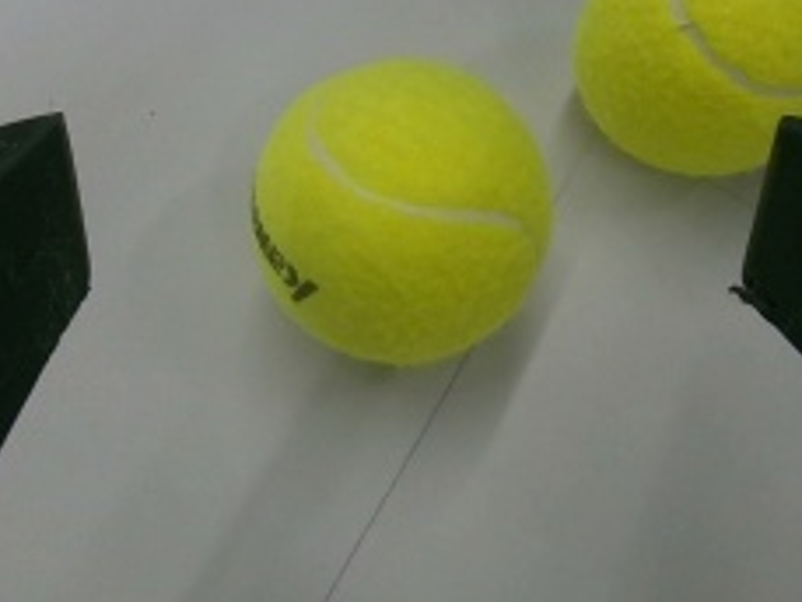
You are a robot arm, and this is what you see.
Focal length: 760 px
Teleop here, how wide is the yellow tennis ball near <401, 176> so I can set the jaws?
Around 0.061 m across.
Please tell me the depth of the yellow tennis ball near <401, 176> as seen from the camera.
Close to 0.140 m.
